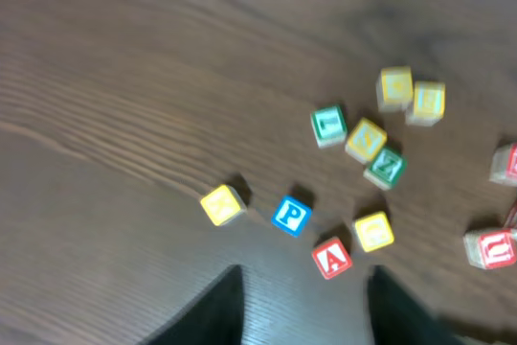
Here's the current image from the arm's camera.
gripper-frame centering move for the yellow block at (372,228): right 67 millimeters; down 107 millimeters
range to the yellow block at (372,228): 299 millimeters
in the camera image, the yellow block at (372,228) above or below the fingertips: above
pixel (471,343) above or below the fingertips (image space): below
